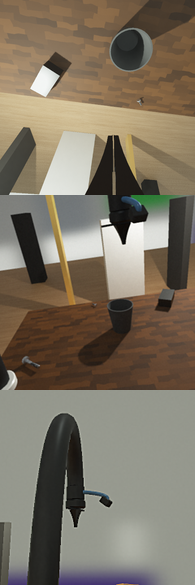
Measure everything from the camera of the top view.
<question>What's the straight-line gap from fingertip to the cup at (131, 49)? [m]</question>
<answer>0.302 metres</answer>
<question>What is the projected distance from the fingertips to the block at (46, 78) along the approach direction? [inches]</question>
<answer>10.6 inches</answer>
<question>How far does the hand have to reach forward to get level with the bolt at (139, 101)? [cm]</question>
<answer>28.3 centimetres</answer>
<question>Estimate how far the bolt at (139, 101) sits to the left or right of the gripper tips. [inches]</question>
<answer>Right: 3.9 inches</answer>
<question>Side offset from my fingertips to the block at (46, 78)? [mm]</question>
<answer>Left: 199 millimetres</answer>
